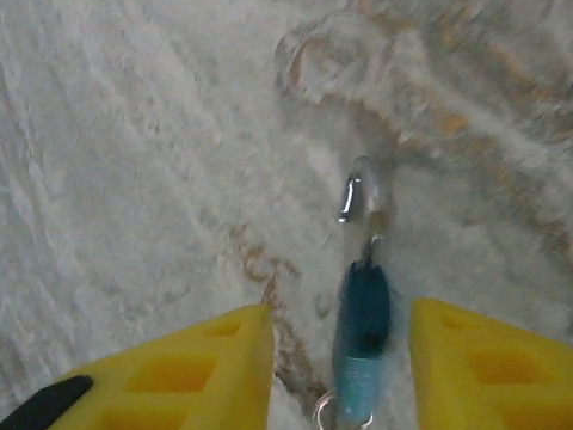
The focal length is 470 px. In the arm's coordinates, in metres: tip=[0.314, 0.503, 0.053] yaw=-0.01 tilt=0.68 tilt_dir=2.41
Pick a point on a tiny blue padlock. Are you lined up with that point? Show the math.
Tiny blue padlock: pixel (364, 321)
Where the gripper would land if lowered straight down: (374, 303)
Gap right in the picture ≈ -0.002 m
Gap up in the picture ≈ -0.004 m
Picture right, in the arm's axes = (cos(yaw), sin(yaw)) = (cos(-0.01), sin(-0.01)) = (1.000, -0.010)
Picture up, in the arm's axes = (-sin(yaw), cos(yaw)) = (0.010, 1.000)
Move = gap right × picture right + gap up × picture up = -0.002 × (1.000, -0.010) + (-0.004) × (0.010, 1.000) = (-0.002, -0.004) m
Goal = tip + move = (0.314, 0.503) + (-0.002, -0.004) = (0.312, 0.499) m
Length of the move = √((-0.002)² + (-0.004)²) = 0.004 m
Lined up (within 0.02 m)? 0.004 < 0.02, so yes
